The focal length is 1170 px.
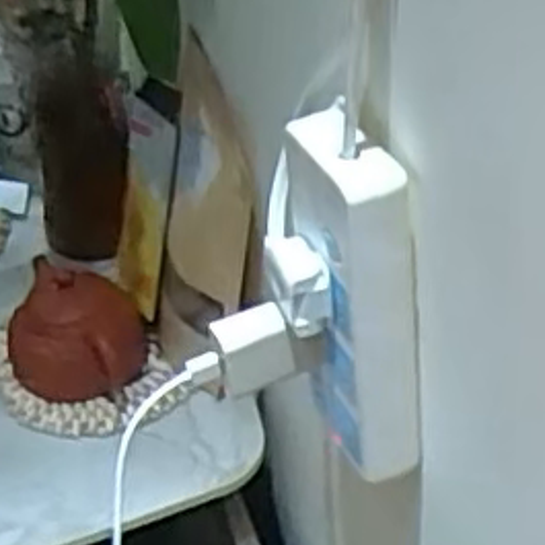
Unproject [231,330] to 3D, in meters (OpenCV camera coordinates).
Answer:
(-0.021, 0.029, 0.585)

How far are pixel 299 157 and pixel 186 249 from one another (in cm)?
36.7

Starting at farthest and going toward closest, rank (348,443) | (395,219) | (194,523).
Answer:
(194,523) → (348,443) → (395,219)

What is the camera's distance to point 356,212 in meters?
0.51

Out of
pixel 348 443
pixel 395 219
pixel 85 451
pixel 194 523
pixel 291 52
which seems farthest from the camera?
pixel 194 523

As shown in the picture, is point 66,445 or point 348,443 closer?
point 348,443

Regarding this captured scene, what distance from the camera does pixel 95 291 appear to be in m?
0.97

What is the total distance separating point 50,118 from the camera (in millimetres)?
998

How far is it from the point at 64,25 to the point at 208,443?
1.151ft

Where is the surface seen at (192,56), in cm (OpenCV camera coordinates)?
(-6.0, -16.3, 87.1)

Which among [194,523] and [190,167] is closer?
[190,167]

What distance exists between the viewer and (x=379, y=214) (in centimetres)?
51.5

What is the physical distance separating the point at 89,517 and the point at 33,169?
0.47 meters

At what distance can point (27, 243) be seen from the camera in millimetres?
1131

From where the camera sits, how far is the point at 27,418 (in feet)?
3.07

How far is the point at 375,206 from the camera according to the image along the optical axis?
511 mm

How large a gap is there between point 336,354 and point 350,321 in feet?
0.10

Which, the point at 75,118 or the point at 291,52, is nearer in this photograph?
the point at 291,52

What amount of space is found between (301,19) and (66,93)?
0.27 meters

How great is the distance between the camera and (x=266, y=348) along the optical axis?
589mm

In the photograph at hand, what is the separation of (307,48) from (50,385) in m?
0.34

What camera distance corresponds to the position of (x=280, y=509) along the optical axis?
0.94 m

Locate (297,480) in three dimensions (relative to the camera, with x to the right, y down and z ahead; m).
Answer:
(0.019, 0.161, 0.920)
